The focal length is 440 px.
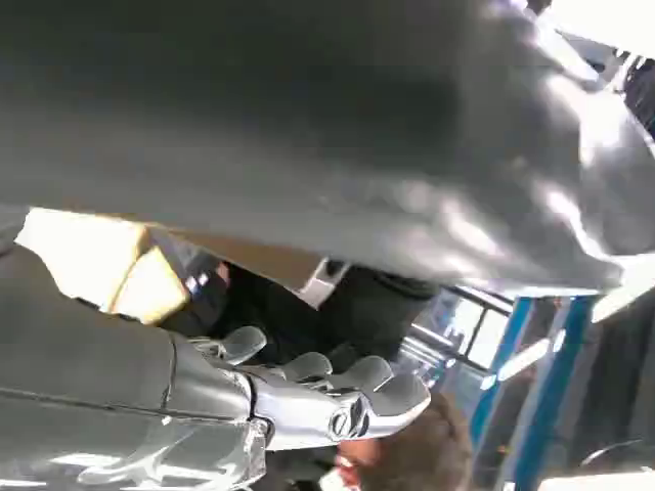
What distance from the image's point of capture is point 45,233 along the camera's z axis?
0.482 metres

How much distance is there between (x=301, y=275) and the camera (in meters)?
0.447

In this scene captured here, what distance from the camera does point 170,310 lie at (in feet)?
2.490

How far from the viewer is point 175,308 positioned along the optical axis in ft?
2.530

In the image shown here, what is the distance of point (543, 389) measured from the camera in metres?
3.743

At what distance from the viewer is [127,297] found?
64.1 centimetres

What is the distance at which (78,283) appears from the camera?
0.545m
